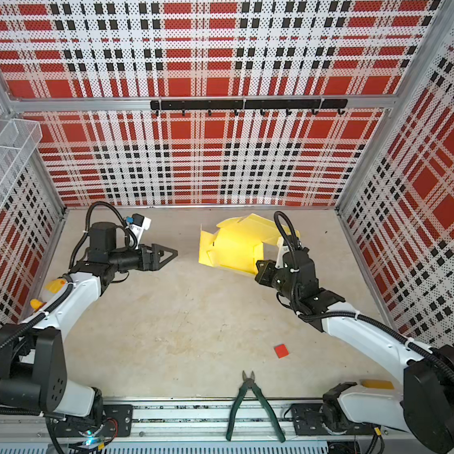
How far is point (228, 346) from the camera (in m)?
0.87
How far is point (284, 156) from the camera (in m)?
1.10
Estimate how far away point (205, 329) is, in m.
0.91
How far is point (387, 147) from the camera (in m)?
1.00
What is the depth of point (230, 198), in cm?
127.6
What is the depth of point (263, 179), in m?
1.20
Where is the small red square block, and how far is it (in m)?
(281, 350), 0.868 m
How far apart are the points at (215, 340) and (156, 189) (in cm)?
64.9
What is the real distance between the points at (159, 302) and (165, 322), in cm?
7.4
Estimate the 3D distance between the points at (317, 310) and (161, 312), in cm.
49.5
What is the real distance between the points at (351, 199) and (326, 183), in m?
0.12
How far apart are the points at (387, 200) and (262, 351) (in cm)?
65.4
